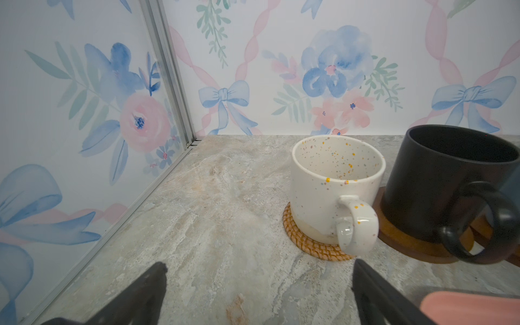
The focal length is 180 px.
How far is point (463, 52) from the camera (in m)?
0.368
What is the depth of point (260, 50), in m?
0.423
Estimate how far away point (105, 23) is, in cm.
31.1
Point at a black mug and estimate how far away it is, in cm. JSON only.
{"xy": [454, 165], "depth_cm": 15.7}
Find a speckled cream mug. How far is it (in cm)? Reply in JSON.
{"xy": [338, 166], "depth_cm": 23.3}
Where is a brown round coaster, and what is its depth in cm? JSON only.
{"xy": [327, 252], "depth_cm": 20.5}
